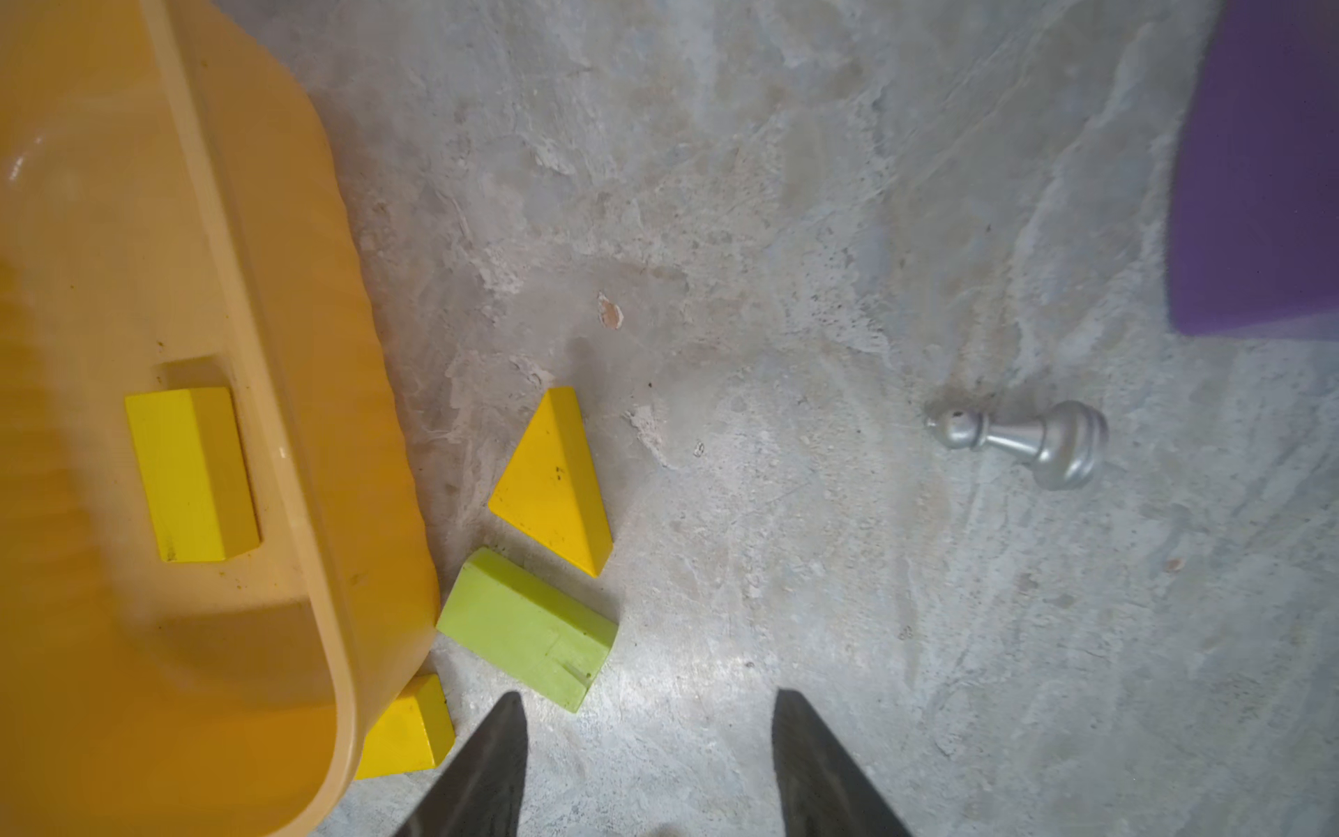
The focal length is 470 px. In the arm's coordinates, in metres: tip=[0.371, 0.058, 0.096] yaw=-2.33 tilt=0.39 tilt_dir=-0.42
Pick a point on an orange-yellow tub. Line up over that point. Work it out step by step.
Orange-yellow tub: at (197, 687)
Going straight down, the gripper lands at: (683, 565)
Error right in the picture ≈ -0.205 m
Error up in the picture ≈ -0.057 m
Picture right, in the arm's axes = (cos(yaw), sin(yaw)) = (cos(-2.33), sin(-2.33)) = (-0.688, -0.725)
Picture up, in the arm's axes = (-sin(yaw), cos(yaw)) = (0.725, -0.688)
Move = error right × picture right + error up × picture up = -0.205 × (-0.688, -0.725) + (-0.057) × (0.725, -0.688) = (0.100, 0.188) m
Target = tip + move = (0.371, 0.058) + (0.100, 0.188) = (0.471, 0.246) m
Length of the move = √(0.100² + 0.188²) = 0.213 m
Lined up before moving (within 0.02 m)? 0.213 ≥ 0.02, so no
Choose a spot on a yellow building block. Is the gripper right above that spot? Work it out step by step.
Yellow building block: at (411, 739)
Going straight down, the gripper lands at: (683, 565)
Error right in the picture ≈ -0.104 m
Error up in the picture ≈ -0.065 m
Picture right, in the arm's axes = (cos(yaw), sin(yaw)) = (cos(-2.33), sin(-2.33)) = (-0.688, -0.725)
Picture up, in the arm's axes = (-sin(yaw), cos(yaw)) = (0.725, -0.688)
Move = error right × picture right + error up × picture up = -0.104 × (-0.688, -0.725) + (-0.065) × (0.725, -0.688) = (0.024, 0.120) m
Target = tip + move = (0.371, 0.058) + (0.024, 0.120) = (0.395, 0.178) m
Length of the move = √(0.024² + 0.120²) = 0.122 m
Lined up (within 0.02 m)? 0.122 ≥ 0.02, so no
